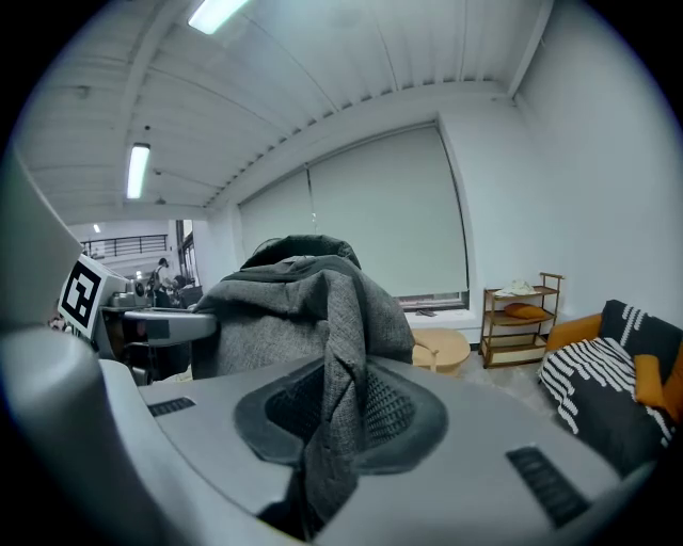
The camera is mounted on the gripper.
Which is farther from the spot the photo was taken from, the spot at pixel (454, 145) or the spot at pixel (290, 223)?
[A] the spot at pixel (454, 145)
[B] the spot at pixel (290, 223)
B
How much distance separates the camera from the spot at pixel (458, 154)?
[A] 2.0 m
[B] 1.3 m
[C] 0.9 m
B
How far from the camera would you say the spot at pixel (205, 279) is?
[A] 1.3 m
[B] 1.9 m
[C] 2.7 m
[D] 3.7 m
D
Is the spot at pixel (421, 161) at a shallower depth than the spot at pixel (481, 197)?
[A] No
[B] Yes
A
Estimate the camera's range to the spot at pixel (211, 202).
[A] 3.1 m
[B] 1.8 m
A
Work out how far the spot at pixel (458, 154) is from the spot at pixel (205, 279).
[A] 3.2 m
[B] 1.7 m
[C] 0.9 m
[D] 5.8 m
D
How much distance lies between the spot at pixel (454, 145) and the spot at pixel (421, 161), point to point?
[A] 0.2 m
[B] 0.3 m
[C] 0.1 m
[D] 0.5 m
D
